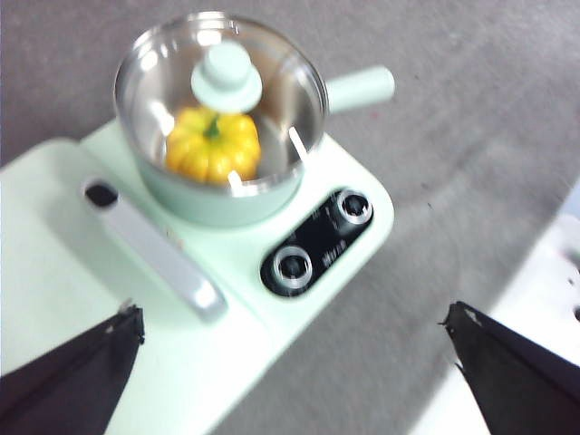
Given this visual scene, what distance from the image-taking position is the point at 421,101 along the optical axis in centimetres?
53.5

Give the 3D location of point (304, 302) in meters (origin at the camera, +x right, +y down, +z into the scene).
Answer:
(0.006, 0.073, 0.355)

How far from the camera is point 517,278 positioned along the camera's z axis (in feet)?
1.533

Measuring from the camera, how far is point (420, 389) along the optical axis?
1.328 feet

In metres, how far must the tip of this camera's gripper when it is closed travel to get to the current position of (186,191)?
0.190

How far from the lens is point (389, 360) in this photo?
0.409m

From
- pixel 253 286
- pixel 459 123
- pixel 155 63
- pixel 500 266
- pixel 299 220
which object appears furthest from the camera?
pixel 459 123

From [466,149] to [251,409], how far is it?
392 mm

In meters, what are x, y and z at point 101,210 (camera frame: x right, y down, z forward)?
(-0.133, -0.005, 0.281)

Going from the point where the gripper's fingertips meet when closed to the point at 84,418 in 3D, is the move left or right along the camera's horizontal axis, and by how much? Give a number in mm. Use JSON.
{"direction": "left", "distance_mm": 50}

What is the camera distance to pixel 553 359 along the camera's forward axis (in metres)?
0.086

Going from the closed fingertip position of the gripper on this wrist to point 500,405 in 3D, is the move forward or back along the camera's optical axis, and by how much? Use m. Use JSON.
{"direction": "back", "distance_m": 0.028}

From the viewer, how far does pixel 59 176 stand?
0.321 metres

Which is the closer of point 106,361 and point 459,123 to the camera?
point 106,361

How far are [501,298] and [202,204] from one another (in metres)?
0.345

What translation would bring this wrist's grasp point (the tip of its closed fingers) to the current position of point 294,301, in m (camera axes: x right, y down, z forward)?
(-0.003, 0.042, 0.231)

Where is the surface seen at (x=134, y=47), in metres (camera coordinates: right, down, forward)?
(-0.119, -0.125, 0.303)

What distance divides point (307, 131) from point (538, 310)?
0.336 meters

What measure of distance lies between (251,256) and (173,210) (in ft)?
0.253

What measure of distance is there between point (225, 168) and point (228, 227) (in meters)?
0.063

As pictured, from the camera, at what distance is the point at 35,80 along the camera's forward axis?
0.443m

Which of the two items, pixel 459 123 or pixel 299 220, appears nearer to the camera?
pixel 299 220

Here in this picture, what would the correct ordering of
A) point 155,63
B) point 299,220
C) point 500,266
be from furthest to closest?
point 500,266, point 299,220, point 155,63

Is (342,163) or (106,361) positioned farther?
(342,163)

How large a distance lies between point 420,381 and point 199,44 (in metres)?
0.366

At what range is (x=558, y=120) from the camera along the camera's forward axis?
0.567m

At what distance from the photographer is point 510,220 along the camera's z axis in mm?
494
